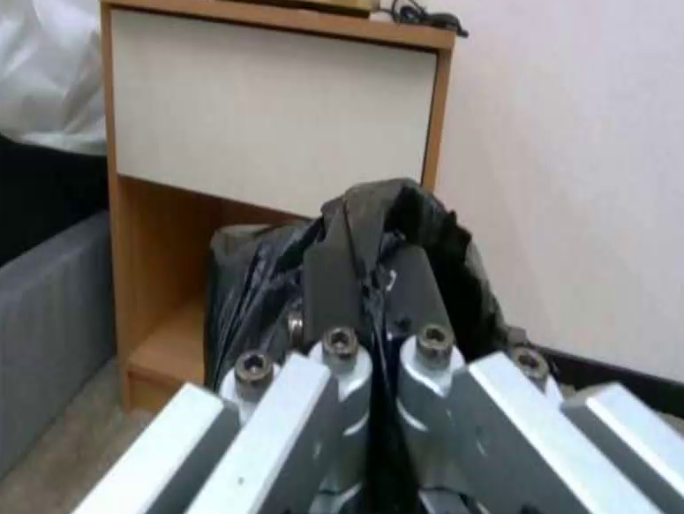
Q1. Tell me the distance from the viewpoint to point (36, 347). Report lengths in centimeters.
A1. About 51.7 centimeters

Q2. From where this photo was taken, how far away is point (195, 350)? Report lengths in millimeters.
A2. About 649 millimeters

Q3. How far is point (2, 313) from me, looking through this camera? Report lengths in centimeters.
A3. About 46.1 centimeters

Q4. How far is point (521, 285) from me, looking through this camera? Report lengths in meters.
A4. About 0.801 meters

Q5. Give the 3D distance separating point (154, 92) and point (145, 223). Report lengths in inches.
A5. About 6.7 inches

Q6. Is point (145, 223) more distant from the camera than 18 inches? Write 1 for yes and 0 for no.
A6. 1

